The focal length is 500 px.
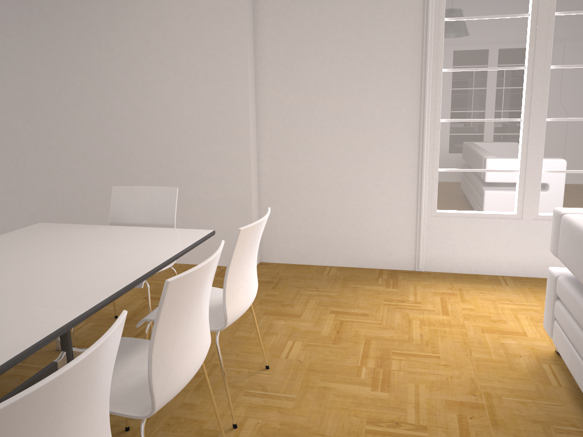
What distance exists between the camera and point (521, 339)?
10.2 ft

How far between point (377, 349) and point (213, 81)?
2619mm

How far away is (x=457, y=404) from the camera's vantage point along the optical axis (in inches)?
96.5

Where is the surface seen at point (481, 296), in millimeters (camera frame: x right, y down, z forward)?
(1434, 671, 3813)

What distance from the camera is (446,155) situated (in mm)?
4233

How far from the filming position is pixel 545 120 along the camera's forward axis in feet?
13.0

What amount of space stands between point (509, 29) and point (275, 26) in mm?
1879

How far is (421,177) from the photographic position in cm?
425

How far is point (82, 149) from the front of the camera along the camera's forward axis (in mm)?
4751

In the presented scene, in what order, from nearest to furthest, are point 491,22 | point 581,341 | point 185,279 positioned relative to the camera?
point 185,279 → point 581,341 → point 491,22

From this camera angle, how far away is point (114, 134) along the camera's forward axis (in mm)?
4645

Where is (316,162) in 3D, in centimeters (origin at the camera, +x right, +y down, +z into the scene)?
(22, -40, 445)

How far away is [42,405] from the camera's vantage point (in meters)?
0.98

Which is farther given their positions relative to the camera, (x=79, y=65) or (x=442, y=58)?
(x=79, y=65)

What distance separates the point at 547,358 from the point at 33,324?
2648mm

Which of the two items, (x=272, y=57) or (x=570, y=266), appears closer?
(x=570, y=266)

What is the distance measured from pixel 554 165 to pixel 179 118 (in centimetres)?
317

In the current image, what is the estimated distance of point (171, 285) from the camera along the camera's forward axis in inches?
60.3

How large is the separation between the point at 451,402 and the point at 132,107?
3559 millimetres

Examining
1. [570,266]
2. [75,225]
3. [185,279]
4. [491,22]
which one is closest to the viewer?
[185,279]

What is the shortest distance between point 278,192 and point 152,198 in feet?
4.87

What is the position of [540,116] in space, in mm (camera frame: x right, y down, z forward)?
(1960, -717, 3973)

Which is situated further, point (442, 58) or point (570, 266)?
point (442, 58)
